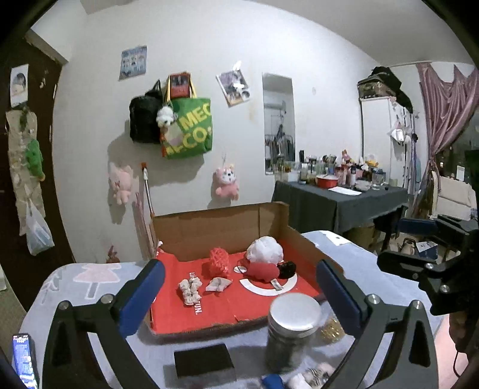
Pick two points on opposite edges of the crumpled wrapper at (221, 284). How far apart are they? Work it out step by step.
Real size ≈ 4.5 cm
Opposite edges: (208, 284), (230, 284)
Size in the image = 230 - 208 = 22 px
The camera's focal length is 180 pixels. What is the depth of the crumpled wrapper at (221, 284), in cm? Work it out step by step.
Distance = focal length * real size / size in the image = 180 * 4.5 / 22 = 36.8 cm
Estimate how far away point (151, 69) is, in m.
0.925
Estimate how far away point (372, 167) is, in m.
1.445
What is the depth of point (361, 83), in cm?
142.0
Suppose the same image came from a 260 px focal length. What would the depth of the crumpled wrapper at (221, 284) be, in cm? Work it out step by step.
Distance = focal length * real size / size in the image = 260 * 4.5 / 22 = 53.2 cm
